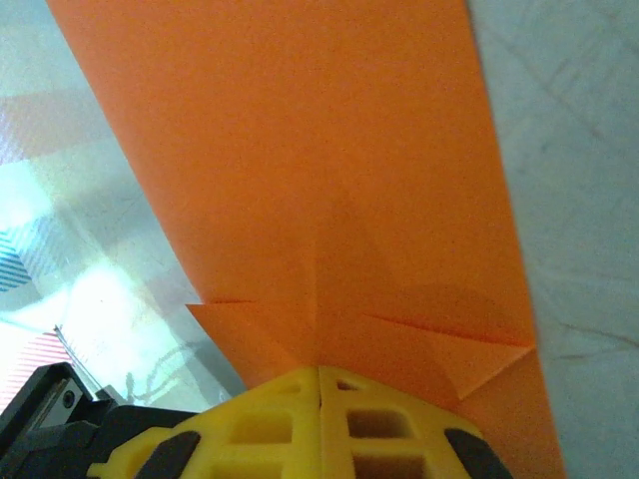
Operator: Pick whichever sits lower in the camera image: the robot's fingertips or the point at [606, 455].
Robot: the point at [606, 455]
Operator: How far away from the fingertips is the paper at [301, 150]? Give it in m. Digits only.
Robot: 0.057
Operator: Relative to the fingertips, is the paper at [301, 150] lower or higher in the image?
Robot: higher
